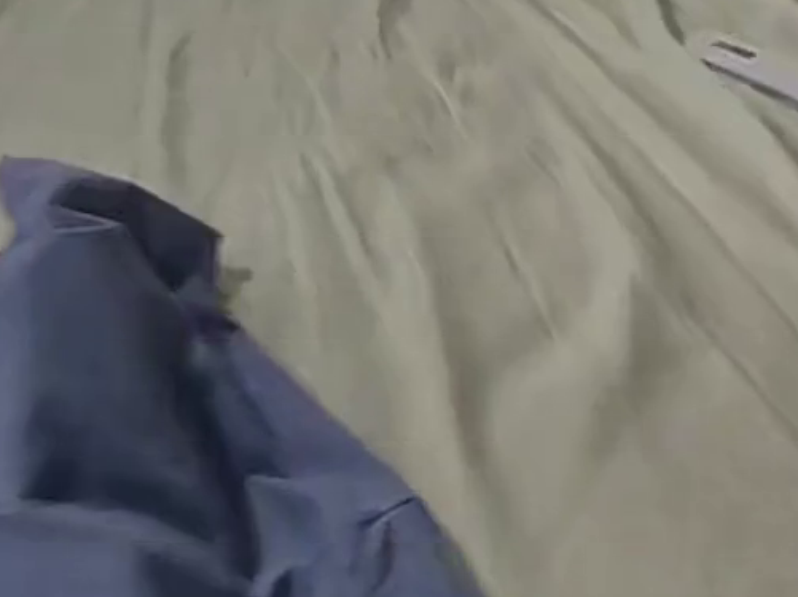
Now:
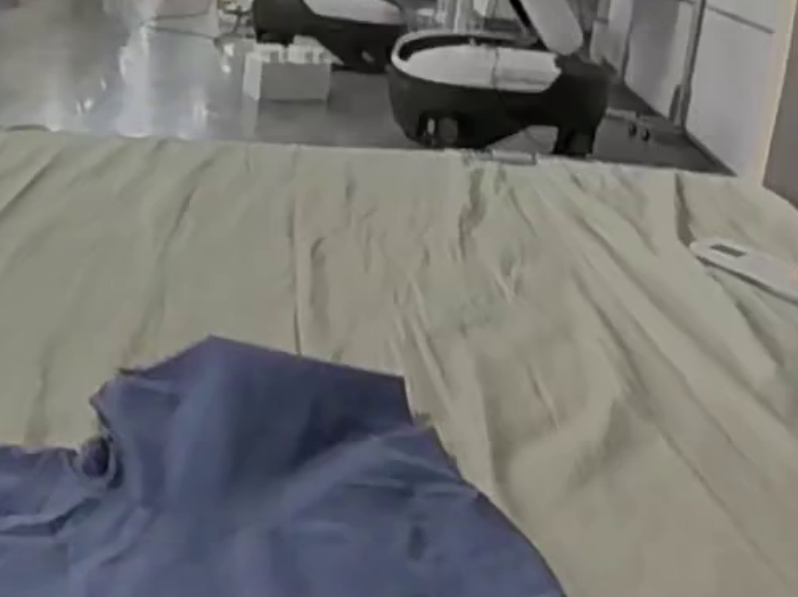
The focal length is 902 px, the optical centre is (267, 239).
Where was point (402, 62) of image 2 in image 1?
out of view
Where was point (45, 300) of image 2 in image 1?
out of view
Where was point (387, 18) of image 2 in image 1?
out of view
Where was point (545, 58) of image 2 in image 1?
out of view
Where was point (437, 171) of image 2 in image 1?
out of view
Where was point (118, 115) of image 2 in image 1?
out of view
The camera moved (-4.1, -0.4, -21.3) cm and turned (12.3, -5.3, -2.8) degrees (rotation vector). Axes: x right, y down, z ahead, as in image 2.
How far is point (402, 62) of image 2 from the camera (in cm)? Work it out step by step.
In image 1: out of view, so can't triangulate
Estimated depth ≈ 288.0 cm
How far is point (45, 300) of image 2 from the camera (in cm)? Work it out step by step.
In image 1: out of view, so can't triangulate
Estimated depth ≈ 61.1 cm
